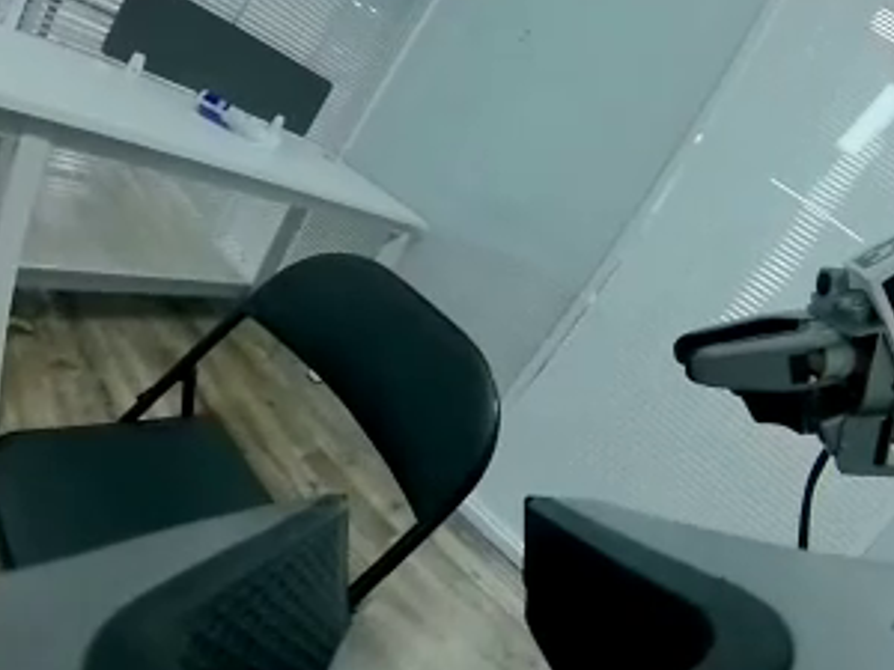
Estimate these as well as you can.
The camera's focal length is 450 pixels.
Ignore everything else; how wide is the backrest located at (397,364)? In mm, please.
=> 176 millimetres
Can you tell how far the backrest located at (397,364) is from the camera? In mm, please.
=> 588 millimetres
